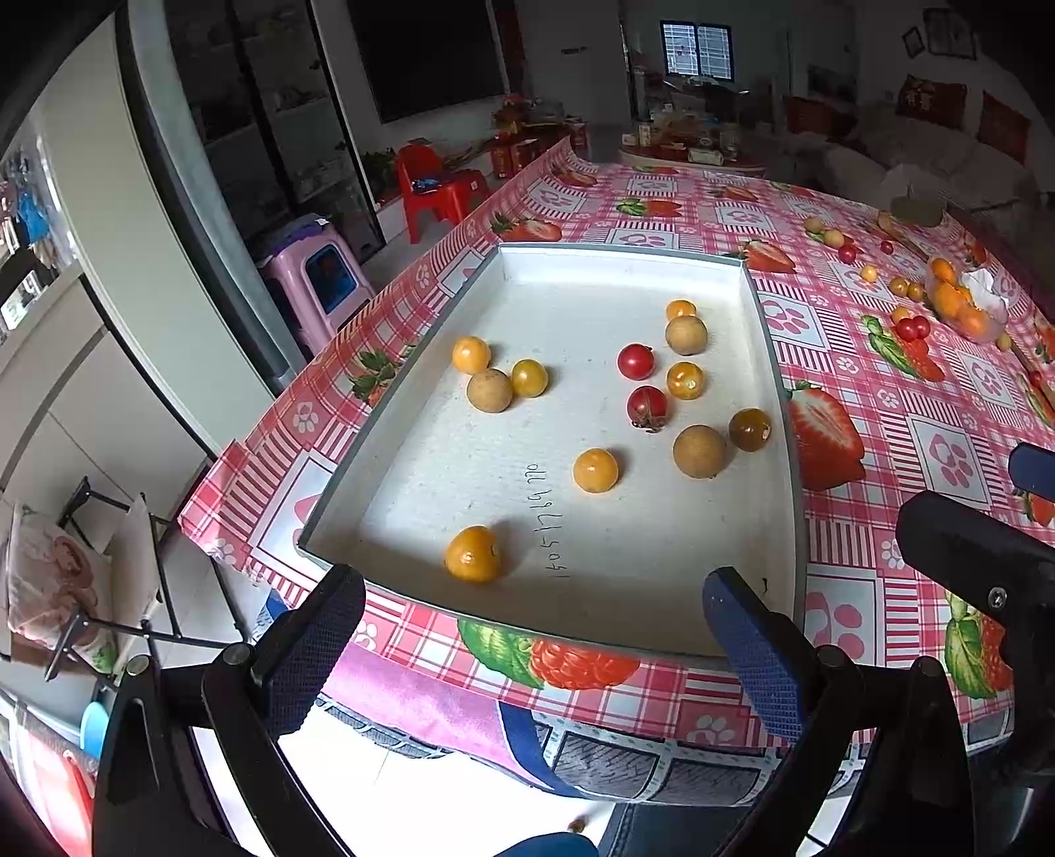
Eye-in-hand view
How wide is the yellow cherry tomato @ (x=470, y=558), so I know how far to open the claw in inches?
It measures about 0.9 inches.
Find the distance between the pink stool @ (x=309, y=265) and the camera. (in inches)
The depth is 44.2 inches.
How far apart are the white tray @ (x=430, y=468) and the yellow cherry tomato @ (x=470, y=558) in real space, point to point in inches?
About 2.9 inches, straight-line.
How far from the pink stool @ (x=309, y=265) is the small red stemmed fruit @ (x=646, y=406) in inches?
Around 53.7 inches, point to point.
